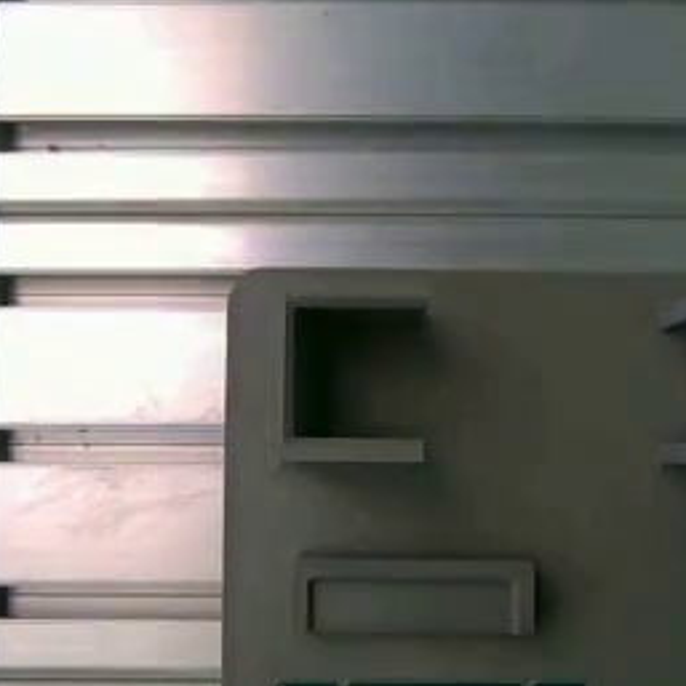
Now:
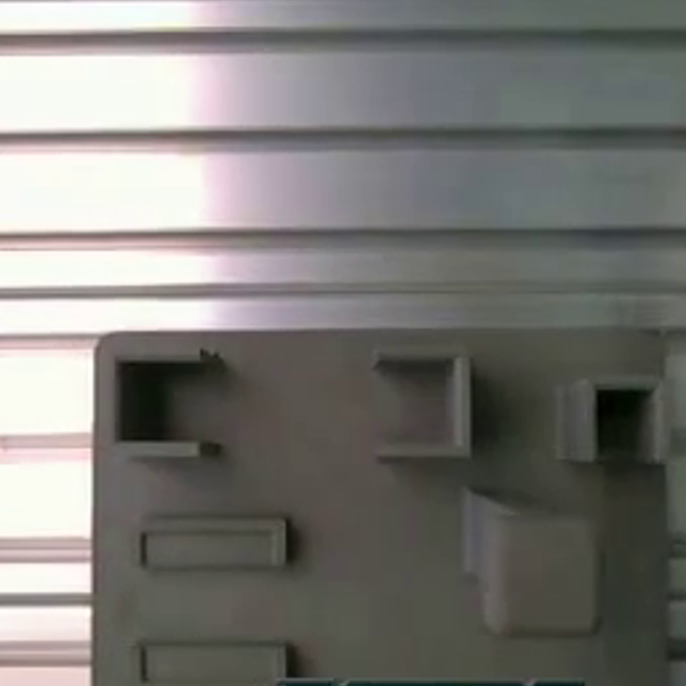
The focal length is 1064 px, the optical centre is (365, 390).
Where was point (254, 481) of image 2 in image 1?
[477, 502]
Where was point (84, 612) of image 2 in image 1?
out of view
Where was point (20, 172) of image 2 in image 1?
[115, 27]
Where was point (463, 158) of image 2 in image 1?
out of view
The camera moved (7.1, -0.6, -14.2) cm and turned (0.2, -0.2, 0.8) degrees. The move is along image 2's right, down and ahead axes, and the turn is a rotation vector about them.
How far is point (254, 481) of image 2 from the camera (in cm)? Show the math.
Match in image 1: (477, 502)
Lens distortion: small
With the camera's turn undone = (477, 502) rotated by (-0.2, 0.2, -0.8) degrees = (482, 504)
Disparity in x = 482 − 254 = 228 px
Pixels from centre = 482 − 365 = 117 px
Depth = (focal length × move right − pixels from centre × move ahead) ÷ disparity = (1064 × 7.1 − 117 × (-14.2)) ÷ 228 = (7554.4 − (-1661.4)) ÷ 228 = 9215.8 ÷ 228 = 40.4 cm
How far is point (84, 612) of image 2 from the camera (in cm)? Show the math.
Match in image 1: out of view, so can't triangulate
Estimated depth ≈ 40.9 cm
